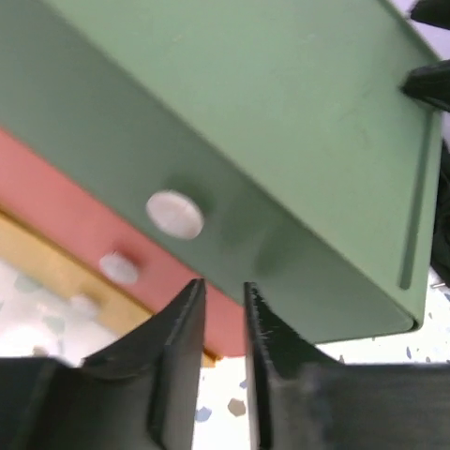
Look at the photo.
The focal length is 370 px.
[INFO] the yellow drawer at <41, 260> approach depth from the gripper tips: 6 centimeters.
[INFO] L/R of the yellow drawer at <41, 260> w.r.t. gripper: Left.
